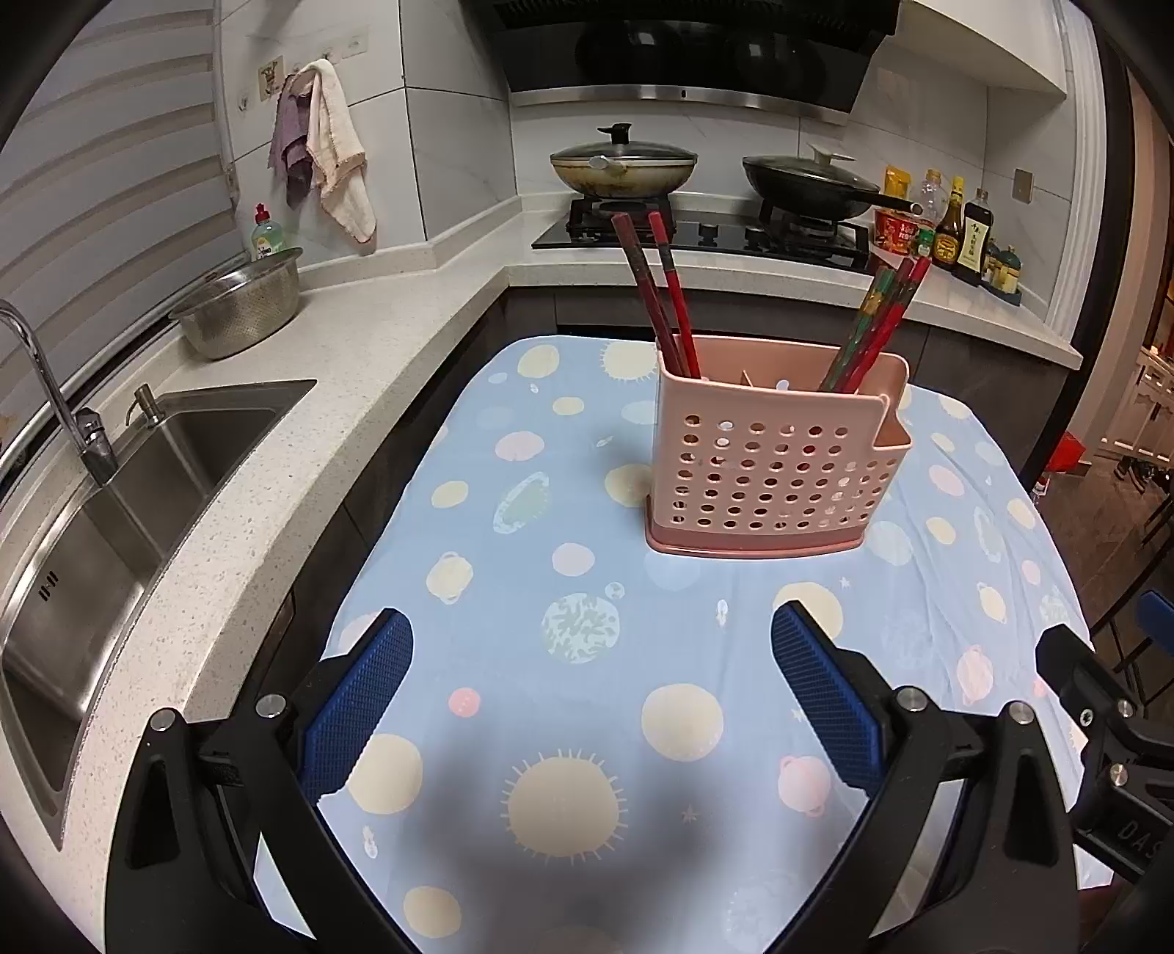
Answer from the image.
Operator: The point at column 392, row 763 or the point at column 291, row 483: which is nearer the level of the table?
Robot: the point at column 392, row 763
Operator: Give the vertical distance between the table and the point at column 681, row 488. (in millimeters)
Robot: 58 mm
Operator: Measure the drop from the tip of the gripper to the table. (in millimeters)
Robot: 150 mm
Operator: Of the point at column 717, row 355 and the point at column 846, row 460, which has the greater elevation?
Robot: the point at column 717, row 355
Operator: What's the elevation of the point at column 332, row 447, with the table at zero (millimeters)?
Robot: 55 mm
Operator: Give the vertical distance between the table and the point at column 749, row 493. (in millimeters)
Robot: 62 mm
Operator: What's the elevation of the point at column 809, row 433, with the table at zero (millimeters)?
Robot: 112 mm
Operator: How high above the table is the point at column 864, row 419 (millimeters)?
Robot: 125 mm
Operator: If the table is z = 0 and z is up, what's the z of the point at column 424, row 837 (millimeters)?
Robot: 0 mm
